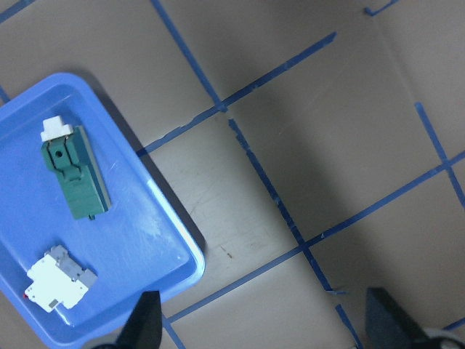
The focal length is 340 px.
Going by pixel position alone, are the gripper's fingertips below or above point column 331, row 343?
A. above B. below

A.

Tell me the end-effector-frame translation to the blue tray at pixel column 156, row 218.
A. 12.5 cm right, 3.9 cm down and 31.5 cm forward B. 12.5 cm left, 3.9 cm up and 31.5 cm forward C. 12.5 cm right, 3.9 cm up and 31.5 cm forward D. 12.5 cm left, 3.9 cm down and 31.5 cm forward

D.

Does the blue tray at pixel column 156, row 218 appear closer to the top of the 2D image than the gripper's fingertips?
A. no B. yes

B.

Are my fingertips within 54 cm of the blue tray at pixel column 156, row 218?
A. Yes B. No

A.

